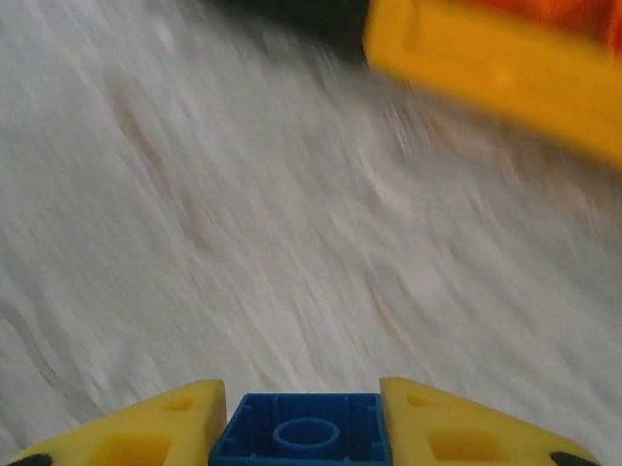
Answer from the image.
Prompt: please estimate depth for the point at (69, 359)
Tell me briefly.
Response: In this image, the depth of the point at (69, 359) is roughly 9 inches.

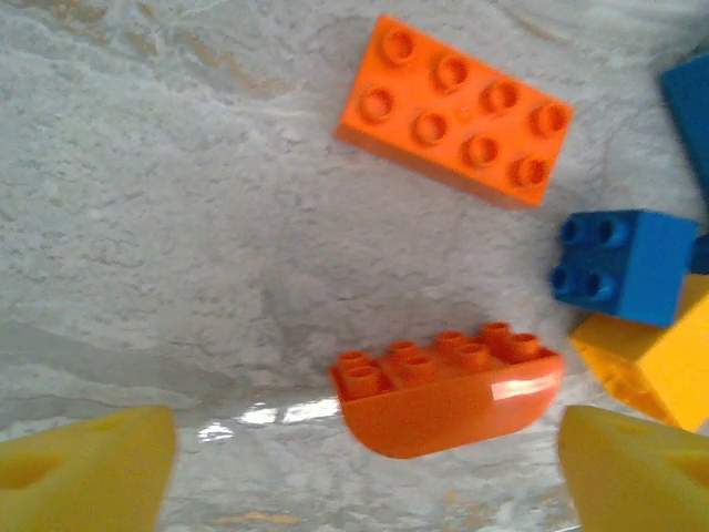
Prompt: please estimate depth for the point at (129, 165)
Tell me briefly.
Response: In this image, the depth of the point at (129, 165) is roughly 5 inches.

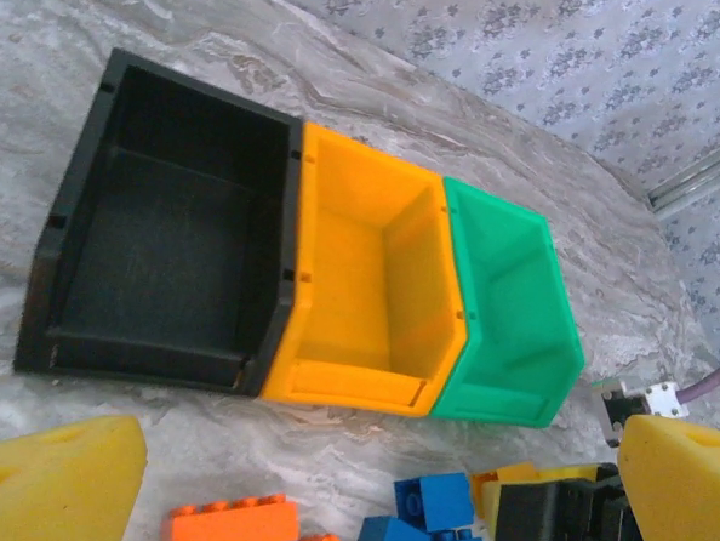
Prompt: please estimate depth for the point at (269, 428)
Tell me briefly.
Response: In this image, the depth of the point at (269, 428) is roughly 12 inches.

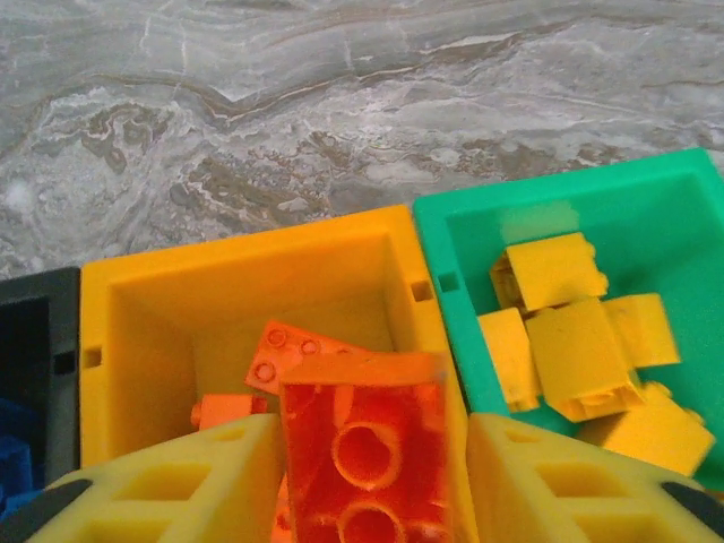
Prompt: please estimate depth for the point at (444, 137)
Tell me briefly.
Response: In this image, the depth of the point at (444, 137) is roughly 11 inches.

